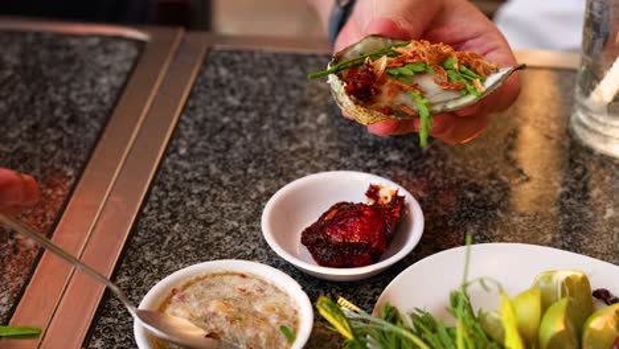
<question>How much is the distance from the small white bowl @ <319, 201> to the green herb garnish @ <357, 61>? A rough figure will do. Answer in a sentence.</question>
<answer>The distance is about 8 cm.</answer>
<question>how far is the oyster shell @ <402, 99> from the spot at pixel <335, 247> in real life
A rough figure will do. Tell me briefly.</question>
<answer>Close to 9 cm.</answer>
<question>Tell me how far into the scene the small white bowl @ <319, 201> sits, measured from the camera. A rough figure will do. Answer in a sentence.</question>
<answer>Its depth is about 72 cm.</answer>
